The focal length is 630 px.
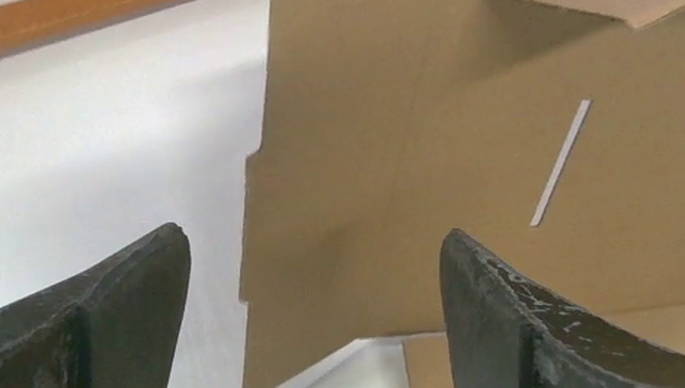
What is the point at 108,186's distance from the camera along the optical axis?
0.285 meters

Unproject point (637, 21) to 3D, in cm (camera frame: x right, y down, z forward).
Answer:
(6.2, -3.6, 12.9)

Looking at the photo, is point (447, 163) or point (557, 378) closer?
point (557, 378)

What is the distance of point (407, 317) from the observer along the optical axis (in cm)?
27.6

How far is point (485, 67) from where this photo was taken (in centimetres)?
19.4

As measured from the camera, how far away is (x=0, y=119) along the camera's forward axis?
288 mm

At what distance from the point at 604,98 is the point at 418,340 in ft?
0.436

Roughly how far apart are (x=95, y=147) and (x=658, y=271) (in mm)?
273

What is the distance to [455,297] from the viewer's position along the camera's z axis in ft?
0.436

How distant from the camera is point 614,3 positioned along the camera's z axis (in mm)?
141

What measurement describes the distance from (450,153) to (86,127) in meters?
0.180

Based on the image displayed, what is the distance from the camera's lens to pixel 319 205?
0.210m

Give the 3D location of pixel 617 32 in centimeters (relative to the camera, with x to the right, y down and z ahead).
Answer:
(8.8, -5.2, 19.9)

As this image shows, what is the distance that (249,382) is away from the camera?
0.252 meters

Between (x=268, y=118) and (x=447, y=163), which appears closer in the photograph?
(x=268, y=118)

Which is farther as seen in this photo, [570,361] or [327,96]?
[327,96]

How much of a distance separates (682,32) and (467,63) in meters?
0.078

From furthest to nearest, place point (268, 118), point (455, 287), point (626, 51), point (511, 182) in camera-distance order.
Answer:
point (511, 182) → point (626, 51) → point (268, 118) → point (455, 287)

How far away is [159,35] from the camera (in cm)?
33.3

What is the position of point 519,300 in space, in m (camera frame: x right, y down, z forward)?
(0.028, 0.017, 0.100)

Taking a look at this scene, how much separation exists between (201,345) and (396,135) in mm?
127

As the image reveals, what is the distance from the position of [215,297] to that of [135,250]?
0.153 m

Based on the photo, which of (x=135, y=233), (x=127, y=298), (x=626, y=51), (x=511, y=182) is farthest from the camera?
(x=135, y=233)
